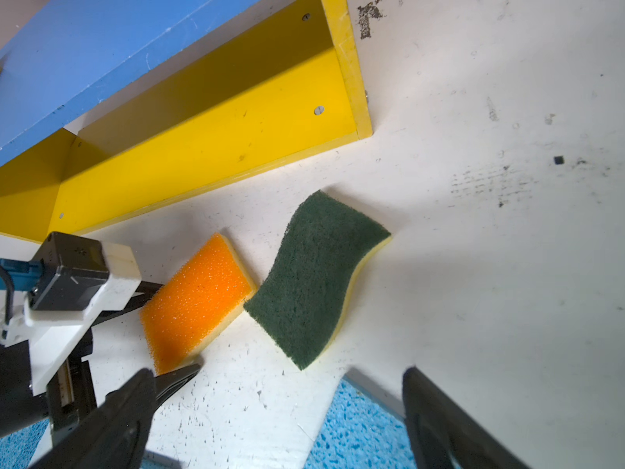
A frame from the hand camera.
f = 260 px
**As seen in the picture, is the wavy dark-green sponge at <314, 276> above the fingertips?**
Yes.

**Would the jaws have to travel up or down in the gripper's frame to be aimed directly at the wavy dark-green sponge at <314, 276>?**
Move the gripper down.

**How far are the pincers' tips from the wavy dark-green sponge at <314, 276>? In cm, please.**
10.5 cm away.

